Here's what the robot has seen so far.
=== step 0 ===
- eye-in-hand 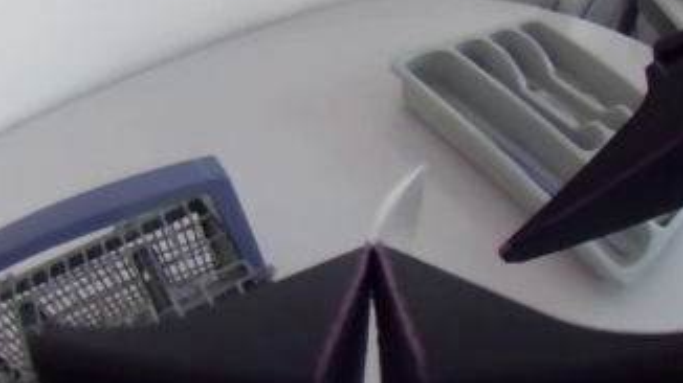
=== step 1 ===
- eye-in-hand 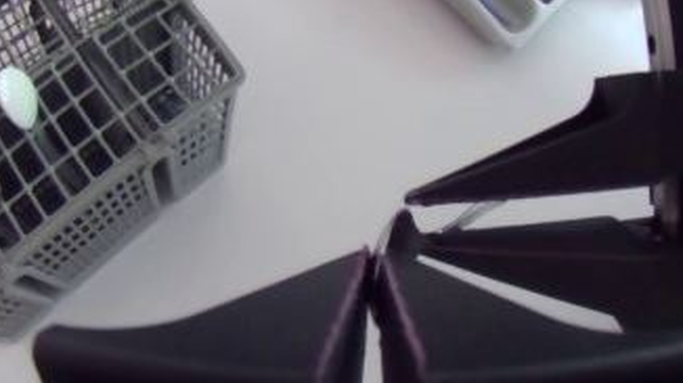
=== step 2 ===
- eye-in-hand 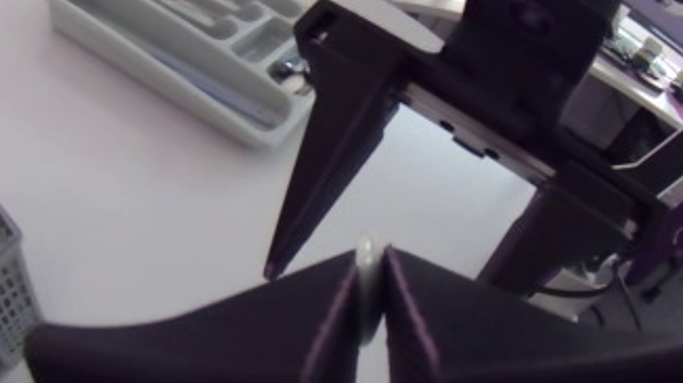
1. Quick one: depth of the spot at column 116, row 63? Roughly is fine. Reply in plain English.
I'd estimate 19 inches.
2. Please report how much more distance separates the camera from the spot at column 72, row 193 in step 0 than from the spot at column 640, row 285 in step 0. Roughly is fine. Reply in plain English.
The gap is 3 inches.
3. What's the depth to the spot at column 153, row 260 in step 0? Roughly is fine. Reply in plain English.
Its depth is about 11 inches.
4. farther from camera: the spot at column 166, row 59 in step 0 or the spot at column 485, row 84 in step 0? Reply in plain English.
The spot at column 166, row 59 in step 0 is more distant.
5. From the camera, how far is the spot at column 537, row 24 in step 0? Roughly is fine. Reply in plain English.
Close to 25 inches.
